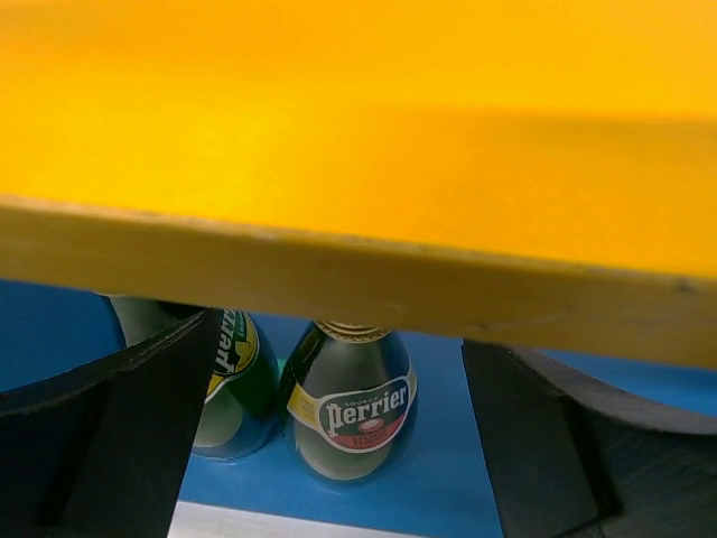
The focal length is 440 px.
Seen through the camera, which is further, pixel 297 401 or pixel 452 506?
pixel 452 506

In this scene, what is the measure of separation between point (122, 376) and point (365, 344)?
0.077 metres

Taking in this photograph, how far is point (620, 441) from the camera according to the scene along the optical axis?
6.1 cm

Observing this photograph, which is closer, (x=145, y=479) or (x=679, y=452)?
(x=679, y=452)

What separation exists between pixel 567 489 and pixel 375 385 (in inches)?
3.35

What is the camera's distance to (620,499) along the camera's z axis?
6.2cm

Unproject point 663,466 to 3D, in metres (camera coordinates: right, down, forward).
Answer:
(0.037, 0.024, 0.053)

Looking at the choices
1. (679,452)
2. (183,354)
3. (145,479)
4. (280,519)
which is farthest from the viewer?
(280,519)

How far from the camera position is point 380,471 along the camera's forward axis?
0.869ft

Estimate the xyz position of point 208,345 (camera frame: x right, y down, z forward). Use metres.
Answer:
(-0.047, 0.024, 0.140)

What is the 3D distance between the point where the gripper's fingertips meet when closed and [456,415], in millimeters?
172

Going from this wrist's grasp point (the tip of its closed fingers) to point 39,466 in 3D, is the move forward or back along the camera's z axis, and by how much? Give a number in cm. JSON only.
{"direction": "back", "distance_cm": 8.3}

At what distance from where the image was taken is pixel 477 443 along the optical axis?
277 millimetres

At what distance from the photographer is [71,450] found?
0.074m

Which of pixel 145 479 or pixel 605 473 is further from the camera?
pixel 145 479

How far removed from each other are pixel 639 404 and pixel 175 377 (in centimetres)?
10.5

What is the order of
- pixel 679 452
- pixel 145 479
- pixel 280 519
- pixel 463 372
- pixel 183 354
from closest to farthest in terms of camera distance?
pixel 679 452
pixel 145 479
pixel 183 354
pixel 280 519
pixel 463 372

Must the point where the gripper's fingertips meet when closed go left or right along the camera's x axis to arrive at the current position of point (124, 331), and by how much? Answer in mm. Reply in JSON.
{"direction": "left", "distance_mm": 76}

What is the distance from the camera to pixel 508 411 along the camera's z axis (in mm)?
106

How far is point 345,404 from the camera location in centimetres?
15.8

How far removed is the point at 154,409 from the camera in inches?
4.05

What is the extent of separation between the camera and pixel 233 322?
182mm

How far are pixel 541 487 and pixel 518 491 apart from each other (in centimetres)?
1.4

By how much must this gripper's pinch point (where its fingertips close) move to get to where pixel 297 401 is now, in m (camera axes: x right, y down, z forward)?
(-0.017, 0.033, 0.021)

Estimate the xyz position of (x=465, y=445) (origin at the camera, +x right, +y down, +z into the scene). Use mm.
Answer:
(69, 110, 276)

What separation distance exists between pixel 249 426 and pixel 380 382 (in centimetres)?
10.4

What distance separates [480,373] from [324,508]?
0.173m
